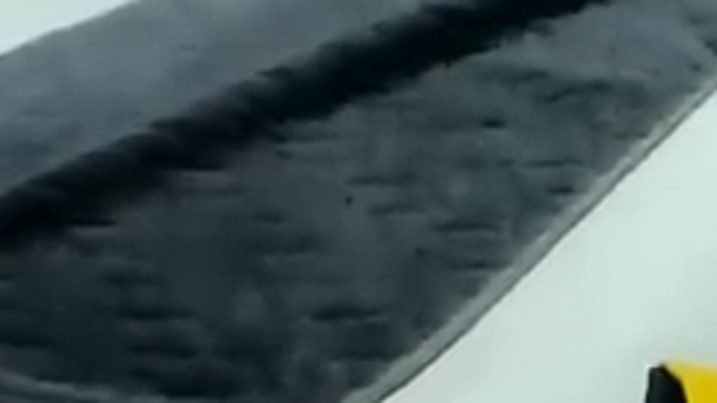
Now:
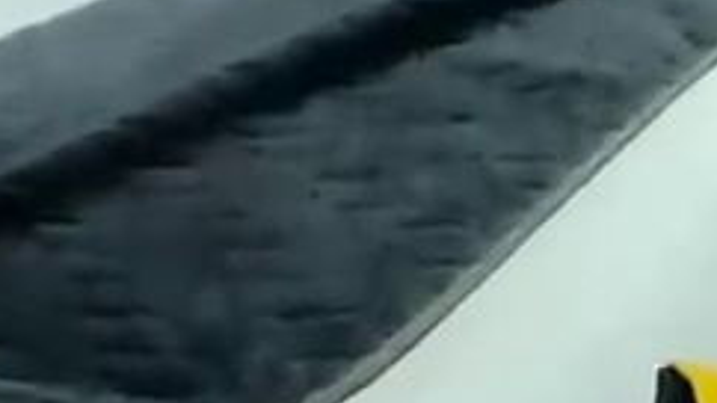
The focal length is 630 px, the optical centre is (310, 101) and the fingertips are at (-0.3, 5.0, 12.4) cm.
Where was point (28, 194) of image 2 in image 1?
[60, 196]
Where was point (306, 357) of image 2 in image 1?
[344, 357]
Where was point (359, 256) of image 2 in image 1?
[394, 260]
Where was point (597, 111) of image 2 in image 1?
[622, 118]
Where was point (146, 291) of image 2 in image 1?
[183, 294]
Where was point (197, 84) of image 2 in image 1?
[230, 89]
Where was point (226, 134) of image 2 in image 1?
[262, 139]
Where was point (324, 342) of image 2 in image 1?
[361, 343]
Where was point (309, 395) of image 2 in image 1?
[348, 395]
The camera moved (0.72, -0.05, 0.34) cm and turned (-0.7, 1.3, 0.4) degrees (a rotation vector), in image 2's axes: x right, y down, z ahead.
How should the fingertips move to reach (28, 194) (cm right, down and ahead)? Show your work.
Match in image 1: (60, 196)
Lens distortion: too large to triangulate
Estimated depth: about 23.5 cm
Right of the camera: about -11.4 cm
Down from the camera: about 3.8 cm
Offset = (right, down, depth) - fingertips = (-11.4, 3.8, 23.5) - (-0.3, 5.0, 12.4) = (-11.1, -1.2, 11.1) cm
Would the fingertips close on that exact spot? no
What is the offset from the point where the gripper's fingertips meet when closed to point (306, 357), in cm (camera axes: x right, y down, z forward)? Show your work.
Match in image 1: (344, 357)
Lens distortion: too large to triangulate
Estimated depth: about 16.5 cm
Right of the camera: about -0.1 cm
Down from the camera: about 7.1 cm
Offset = (right, down, depth) - fingertips = (-0.1, 7.1, 16.5) - (-0.3, 5.0, 12.4) = (0.2, 2.1, 4.1) cm
Would the fingertips close on that exact spot? no
